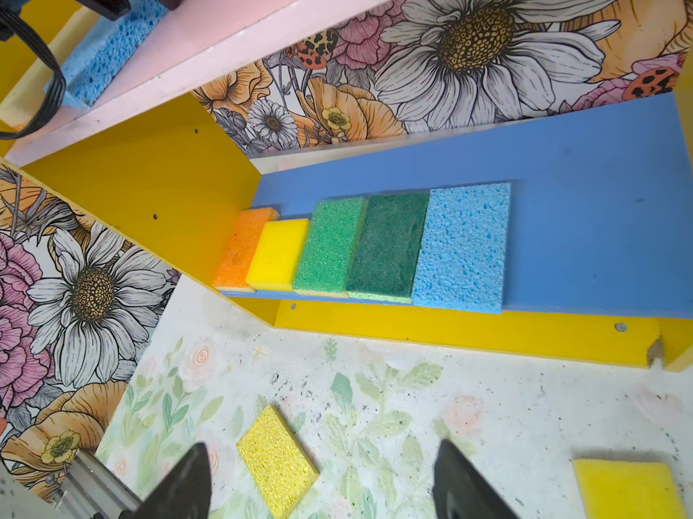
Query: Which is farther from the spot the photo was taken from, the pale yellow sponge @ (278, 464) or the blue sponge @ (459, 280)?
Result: the pale yellow sponge
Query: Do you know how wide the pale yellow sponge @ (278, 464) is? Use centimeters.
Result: ~8.0 cm
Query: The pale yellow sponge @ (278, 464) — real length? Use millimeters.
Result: ~117 mm
